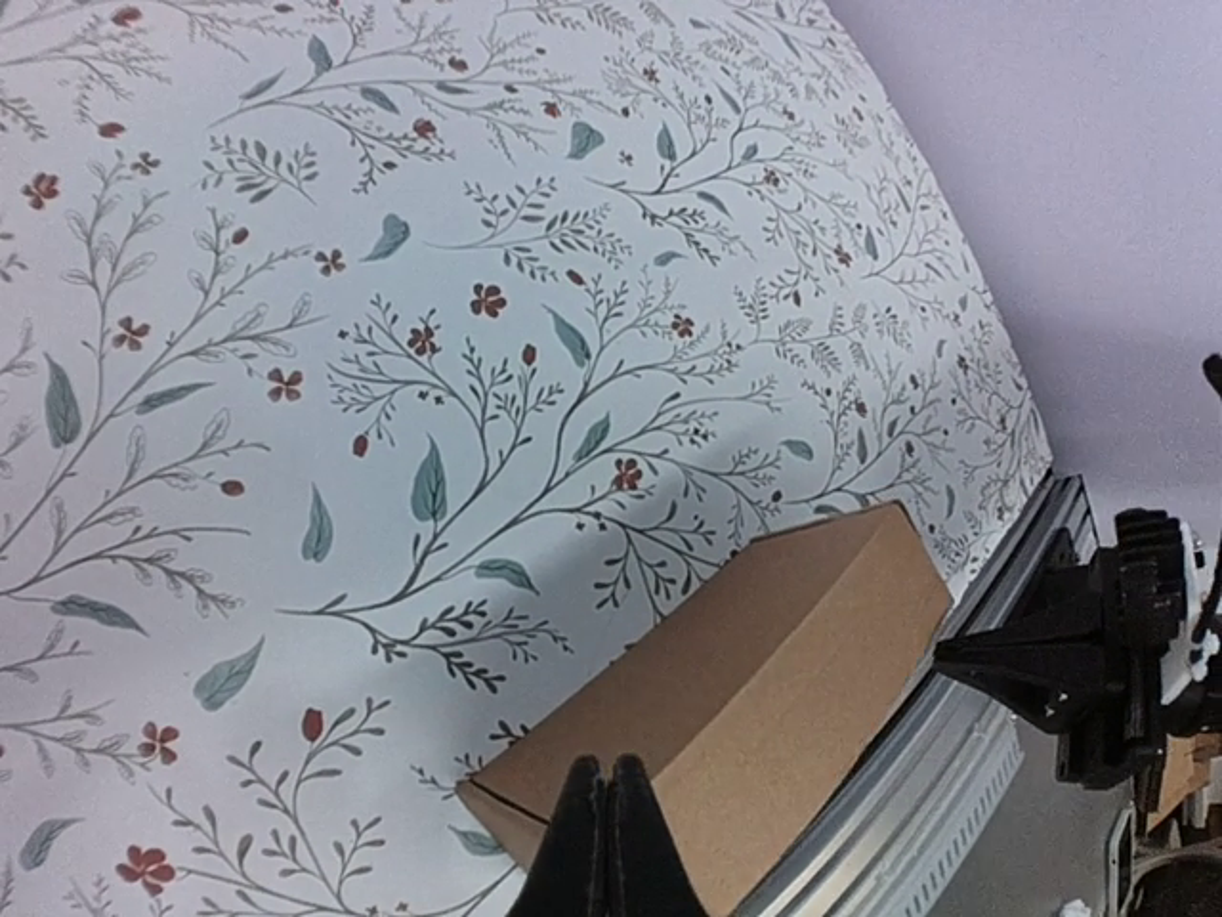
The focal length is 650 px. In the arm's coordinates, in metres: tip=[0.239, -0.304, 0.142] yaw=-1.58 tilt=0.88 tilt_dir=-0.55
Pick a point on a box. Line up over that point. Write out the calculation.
Box: at (753, 698)
Spot straight below the gripper: (390, 698)
Gap right in the image ≈ 0.082 m
Gap up in the image ≈ 0.005 m
Image right, in the arm's axes = (cos(yaw), sin(yaw)) = (cos(-1.58), sin(-1.58)) = (-0.009, -1.000)
Image up, in the arm's axes = (-sin(yaw), cos(yaw)) = (1.000, -0.009)
Move = gap right × image right + gap up × image up = 0.082 × (-0.009, -1.000) + 0.005 × (1.000, -0.009) = (0.004, -0.082) m
New position = tip + move = (0.239, -0.304) + (0.004, -0.082) = (0.243, -0.386) m
Distance to move = √(0.004² + (-0.082)²) = 0.082 m
Lined up already (within 0.02 m)? 0.082 ≥ 0.02, so no
